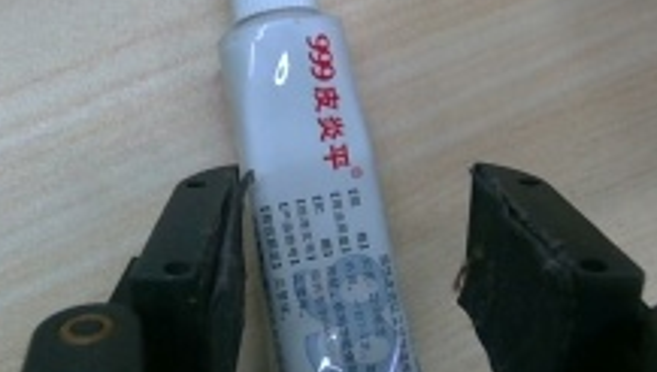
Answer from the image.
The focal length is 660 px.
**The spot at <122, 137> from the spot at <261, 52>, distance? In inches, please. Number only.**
1.2

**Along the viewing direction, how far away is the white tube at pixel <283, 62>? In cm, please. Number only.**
11.2

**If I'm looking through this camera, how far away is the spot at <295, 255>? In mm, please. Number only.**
109

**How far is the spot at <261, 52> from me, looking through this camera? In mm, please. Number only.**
112

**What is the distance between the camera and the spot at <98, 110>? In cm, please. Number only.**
11.8

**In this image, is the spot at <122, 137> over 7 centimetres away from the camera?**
yes

